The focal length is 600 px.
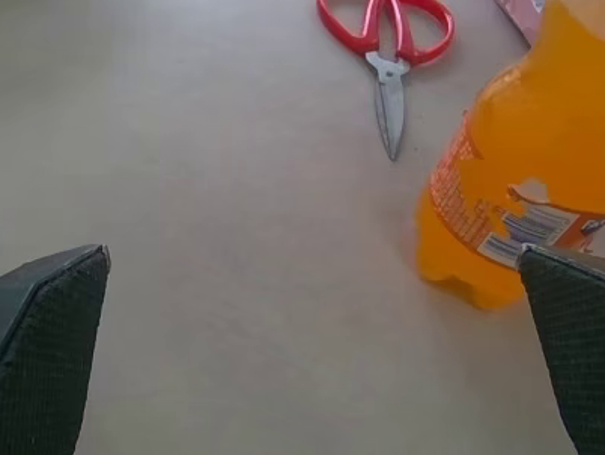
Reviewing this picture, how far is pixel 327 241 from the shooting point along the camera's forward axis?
243 millimetres

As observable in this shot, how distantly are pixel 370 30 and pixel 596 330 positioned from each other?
0.289 metres

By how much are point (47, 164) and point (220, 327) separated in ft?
0.328

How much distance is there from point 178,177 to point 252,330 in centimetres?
7.8

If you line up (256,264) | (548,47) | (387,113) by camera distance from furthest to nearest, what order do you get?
(387,113) > (256,264) > (548,47)

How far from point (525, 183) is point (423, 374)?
0.246ft

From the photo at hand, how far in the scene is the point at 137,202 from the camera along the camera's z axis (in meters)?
0.232

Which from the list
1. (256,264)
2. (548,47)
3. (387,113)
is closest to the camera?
(548,47)

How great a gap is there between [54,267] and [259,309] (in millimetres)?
135

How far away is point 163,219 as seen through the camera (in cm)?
23.0

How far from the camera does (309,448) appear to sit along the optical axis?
0.599 ft

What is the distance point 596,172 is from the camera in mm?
180

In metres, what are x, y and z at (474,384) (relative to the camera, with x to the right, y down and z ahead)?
(0.061, 0.056, 0.215)

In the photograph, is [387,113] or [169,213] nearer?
[169,213]

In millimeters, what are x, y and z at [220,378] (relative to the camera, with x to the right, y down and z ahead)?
(-27, 49, 191)

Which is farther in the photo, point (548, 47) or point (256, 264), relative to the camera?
point (256, 264)

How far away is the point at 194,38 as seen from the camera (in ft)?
1.038

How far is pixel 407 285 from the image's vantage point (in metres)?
0.238

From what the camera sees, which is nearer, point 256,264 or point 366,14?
point 256,264

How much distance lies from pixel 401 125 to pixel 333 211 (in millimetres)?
76

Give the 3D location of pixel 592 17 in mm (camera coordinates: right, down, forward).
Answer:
(74, -54, 158)

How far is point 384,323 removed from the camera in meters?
0.223

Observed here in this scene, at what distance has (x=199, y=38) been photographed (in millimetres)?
317
